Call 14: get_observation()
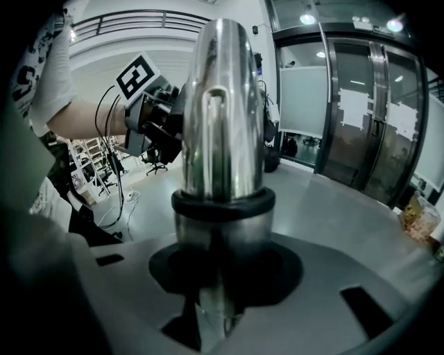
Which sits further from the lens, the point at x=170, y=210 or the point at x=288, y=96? the point at x=288, y=96
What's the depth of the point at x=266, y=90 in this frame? 1.34m
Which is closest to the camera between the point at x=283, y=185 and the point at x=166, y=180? the point at x=283, y=185
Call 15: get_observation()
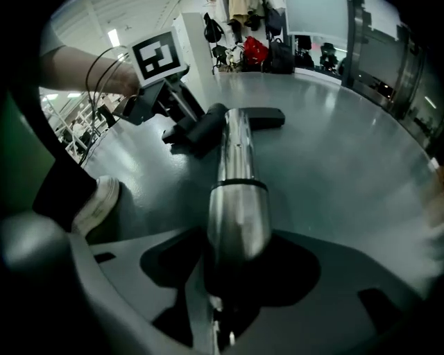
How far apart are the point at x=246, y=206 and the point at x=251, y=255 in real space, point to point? 0.04m
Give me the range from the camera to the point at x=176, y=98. 0.12m
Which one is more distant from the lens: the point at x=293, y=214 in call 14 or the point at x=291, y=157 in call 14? the point at x=291, y=157 in call 14
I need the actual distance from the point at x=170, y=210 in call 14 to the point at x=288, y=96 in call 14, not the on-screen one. 2.63m
